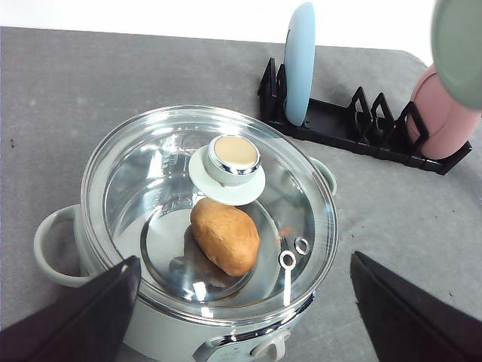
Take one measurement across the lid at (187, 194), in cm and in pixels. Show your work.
Real size ≈ 23.6 cm
Edge pixels: (115, 129), (303, 300)
Size in pixels = √((303 − 115)² + (300 − 129)²) = 254 px
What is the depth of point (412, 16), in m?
0.977
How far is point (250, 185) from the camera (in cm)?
29.7
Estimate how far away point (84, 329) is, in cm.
8.7
